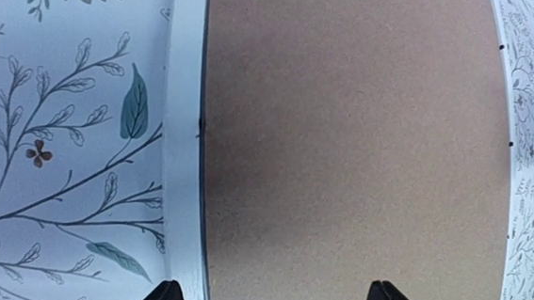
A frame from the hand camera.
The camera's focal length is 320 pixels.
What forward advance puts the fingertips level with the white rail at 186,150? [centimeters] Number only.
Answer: 6.8
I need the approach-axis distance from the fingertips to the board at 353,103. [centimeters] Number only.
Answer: 10.8
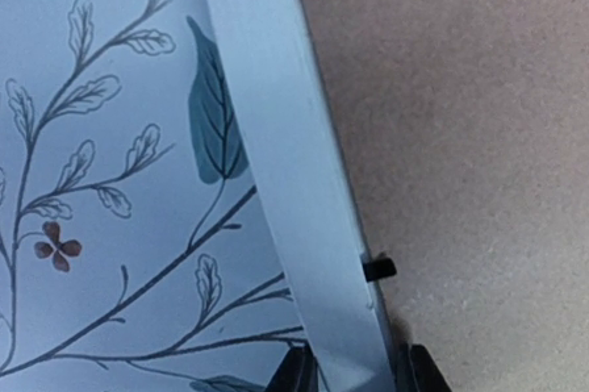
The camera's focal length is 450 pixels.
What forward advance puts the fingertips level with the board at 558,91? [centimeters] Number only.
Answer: 3.1
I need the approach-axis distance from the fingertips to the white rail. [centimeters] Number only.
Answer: 1.6
